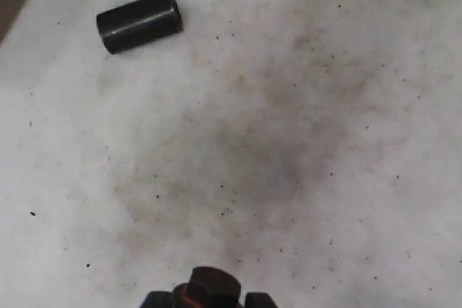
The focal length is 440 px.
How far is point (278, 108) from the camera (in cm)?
19.4
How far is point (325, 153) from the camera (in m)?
0.190
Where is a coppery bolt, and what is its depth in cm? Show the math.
Location: (212, 288)
Endpoints: (190, 282), (238, 301)
Size in the image = √((238 - 190)² + (301 - 282)²) = 52 px
Physical size ≈ 1.3 cm
Depth = focal length × physical size / size in the image = 440 × 1.3 / 52 = 11.0 cm
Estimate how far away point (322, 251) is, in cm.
19.0
